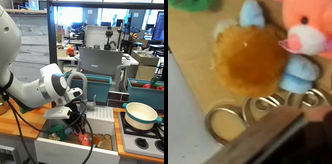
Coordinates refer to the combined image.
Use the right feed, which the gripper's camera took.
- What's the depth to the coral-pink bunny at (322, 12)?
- It's roughly 17.9 cm from the lens.
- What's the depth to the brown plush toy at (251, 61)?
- It's roughly 21.6 cm from the lens.
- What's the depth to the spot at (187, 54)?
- It's roughly 28.7 cm from the lens.
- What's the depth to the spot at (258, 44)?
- It's roughly 21.5 cm from the lens.
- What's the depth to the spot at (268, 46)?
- It's roughly 21.6 cm from the lens.
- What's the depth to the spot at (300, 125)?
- It's roughly 12.1 cm from the lens.
